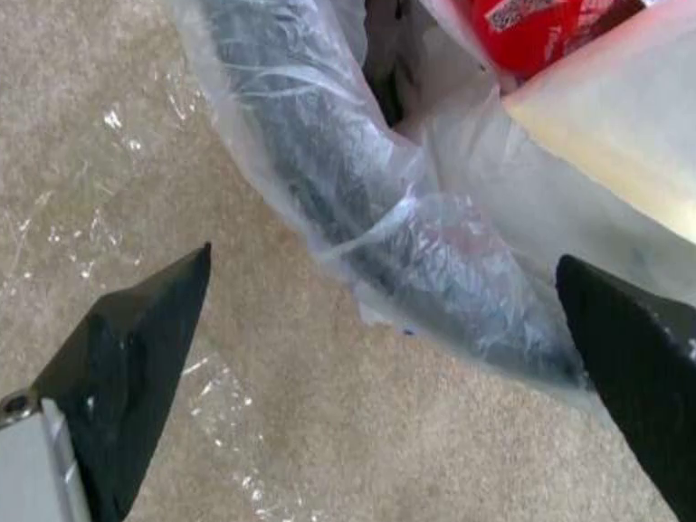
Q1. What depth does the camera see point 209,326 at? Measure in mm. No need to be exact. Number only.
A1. 348

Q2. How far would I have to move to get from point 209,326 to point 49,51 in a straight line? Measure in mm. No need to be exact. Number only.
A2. 206

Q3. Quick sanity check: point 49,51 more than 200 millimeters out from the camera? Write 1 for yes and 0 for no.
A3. 1

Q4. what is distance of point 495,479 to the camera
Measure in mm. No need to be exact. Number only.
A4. 357

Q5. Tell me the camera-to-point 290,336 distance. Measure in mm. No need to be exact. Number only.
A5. 351

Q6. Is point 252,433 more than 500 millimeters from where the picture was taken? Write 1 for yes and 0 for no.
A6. 0

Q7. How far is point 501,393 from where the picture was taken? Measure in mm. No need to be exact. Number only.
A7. 358

